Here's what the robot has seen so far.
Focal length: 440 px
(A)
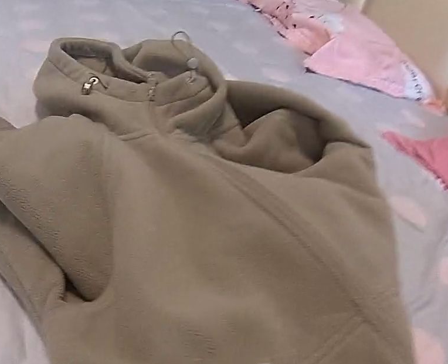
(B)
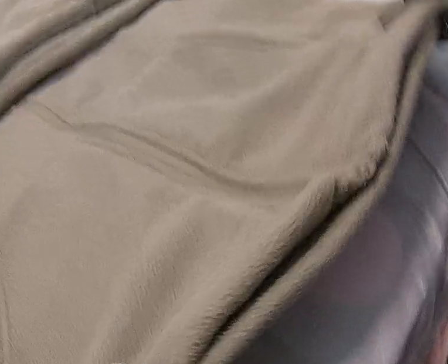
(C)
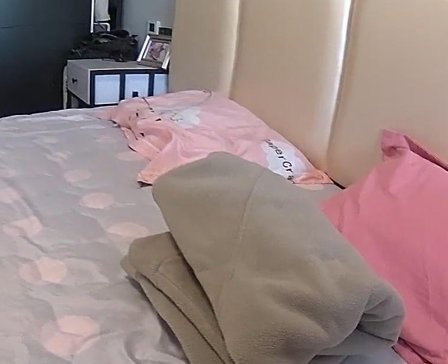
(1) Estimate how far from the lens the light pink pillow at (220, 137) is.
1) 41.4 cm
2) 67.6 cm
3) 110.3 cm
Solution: 3)
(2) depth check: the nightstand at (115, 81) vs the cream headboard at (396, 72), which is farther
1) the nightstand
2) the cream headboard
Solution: 1)
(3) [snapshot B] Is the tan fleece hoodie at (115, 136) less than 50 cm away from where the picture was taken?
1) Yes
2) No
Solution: 1)
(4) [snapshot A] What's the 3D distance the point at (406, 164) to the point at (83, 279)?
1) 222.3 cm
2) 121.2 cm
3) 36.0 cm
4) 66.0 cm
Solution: 4)
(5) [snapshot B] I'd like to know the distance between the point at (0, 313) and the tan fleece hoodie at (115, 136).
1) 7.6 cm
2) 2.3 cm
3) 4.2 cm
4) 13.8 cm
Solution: 4)
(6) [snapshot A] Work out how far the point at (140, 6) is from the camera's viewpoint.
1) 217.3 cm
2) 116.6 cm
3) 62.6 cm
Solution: 2)
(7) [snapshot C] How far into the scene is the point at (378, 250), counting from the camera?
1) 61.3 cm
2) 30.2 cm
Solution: 1)
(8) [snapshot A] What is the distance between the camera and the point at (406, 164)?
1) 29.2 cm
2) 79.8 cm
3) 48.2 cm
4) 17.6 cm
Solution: 2)
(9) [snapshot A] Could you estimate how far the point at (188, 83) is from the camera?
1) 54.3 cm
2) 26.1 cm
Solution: 1)
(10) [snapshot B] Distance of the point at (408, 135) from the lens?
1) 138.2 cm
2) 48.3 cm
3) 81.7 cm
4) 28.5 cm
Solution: 4)
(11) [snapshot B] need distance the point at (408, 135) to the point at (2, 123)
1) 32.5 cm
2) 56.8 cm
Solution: 1)
